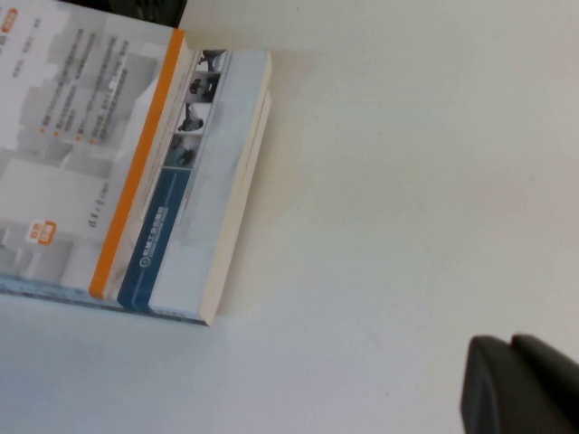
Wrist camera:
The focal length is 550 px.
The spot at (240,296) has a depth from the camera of 36 cm.
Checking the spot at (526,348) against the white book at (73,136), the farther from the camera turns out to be the white book at (73,136).
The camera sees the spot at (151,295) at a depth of 33 cm.
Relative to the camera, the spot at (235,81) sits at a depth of 38 cm.
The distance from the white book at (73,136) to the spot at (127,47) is 7 cm.
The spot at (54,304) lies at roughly 38 cm from the camera.
